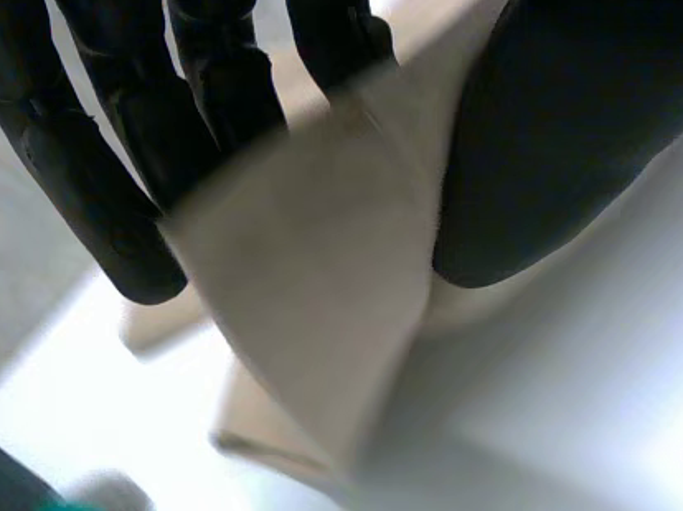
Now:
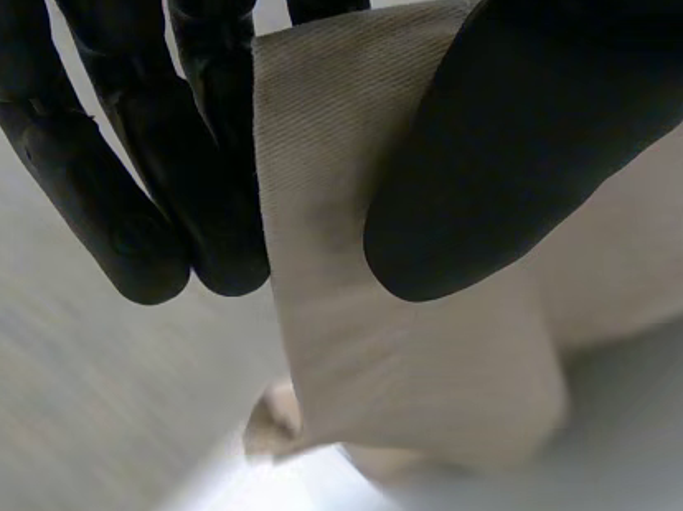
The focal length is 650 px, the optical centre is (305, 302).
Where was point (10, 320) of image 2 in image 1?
out of view
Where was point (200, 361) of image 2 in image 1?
[14, 237]
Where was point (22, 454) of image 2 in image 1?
out of view
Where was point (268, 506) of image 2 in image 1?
[87, 359]
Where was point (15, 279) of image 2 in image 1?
out of view
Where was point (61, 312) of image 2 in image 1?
out of view
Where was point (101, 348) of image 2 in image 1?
out of view
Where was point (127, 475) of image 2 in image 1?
out of view
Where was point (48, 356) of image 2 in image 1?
out of view
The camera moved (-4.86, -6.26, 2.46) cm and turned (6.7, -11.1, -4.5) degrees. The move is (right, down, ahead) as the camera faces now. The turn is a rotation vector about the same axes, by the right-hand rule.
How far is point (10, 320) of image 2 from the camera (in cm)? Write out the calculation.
Match in image 1: out of view, so can't triangulate
Depth by eye: about 57.2 cm
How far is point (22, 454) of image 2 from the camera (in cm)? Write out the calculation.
Match in image 1: out of view, so can't triangulate
Depth by eye: about 58.8 cm
